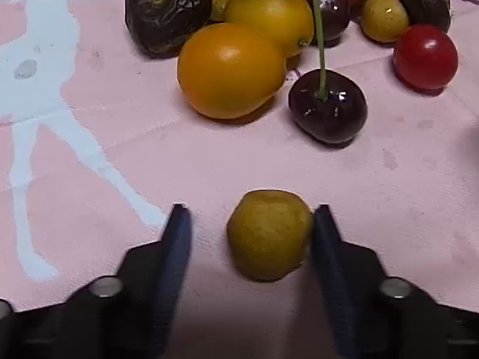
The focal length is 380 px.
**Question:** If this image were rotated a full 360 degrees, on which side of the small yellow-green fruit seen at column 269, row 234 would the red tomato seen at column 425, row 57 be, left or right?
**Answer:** Right

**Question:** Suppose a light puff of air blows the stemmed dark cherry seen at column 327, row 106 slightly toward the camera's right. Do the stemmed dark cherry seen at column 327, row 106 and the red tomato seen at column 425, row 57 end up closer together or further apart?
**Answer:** Closer together

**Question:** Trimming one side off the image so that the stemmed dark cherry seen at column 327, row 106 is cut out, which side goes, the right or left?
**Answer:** Right

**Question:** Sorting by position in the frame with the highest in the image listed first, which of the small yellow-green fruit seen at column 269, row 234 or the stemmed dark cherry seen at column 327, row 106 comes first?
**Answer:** The stemmed dark cherry

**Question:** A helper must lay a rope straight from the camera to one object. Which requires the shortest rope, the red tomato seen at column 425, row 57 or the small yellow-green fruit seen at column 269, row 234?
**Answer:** The small yellow-green fruit

